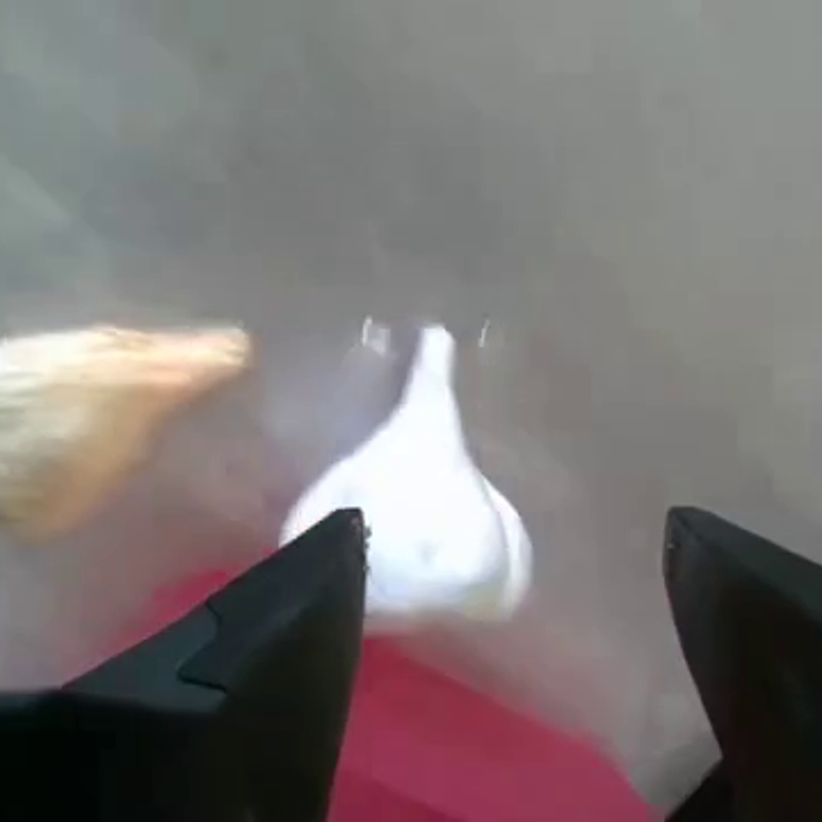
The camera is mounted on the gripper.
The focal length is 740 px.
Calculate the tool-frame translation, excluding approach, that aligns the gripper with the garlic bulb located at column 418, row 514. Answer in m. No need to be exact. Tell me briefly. Move 0.02 metres left and 0.02 metres down.
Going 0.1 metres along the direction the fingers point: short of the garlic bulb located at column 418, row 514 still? Nope.
